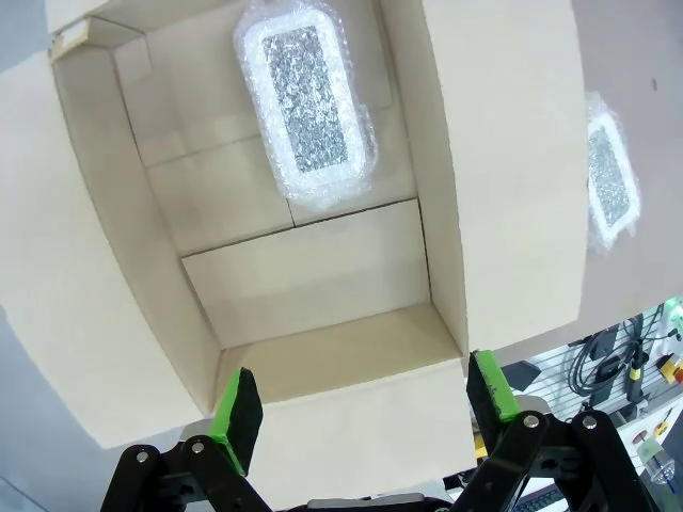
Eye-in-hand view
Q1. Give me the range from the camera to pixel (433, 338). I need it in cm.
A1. 38.7 centimetres

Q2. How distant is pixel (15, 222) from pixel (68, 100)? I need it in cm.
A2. 10.1 centimetres

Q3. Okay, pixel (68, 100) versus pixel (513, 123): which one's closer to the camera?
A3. Pixel (68, 100)

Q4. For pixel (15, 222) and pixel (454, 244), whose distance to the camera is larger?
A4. Pixel (454, 244)

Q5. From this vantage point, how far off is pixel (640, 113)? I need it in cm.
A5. 41.2 centimetres

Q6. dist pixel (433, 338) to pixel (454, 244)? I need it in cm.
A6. 11.6 centimetres

